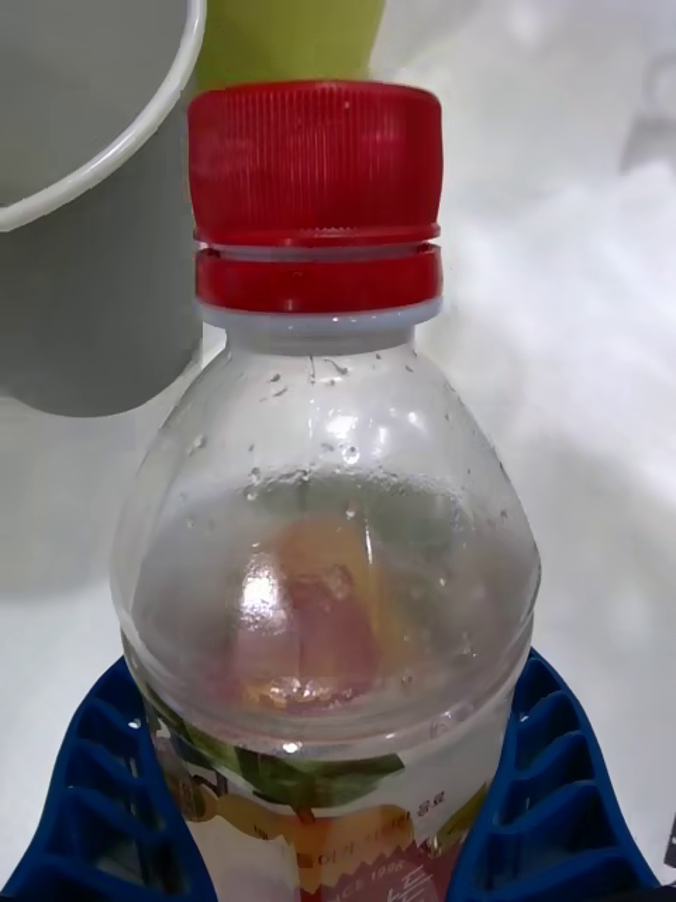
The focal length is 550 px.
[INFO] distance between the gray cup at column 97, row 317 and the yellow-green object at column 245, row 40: 9.6 inches
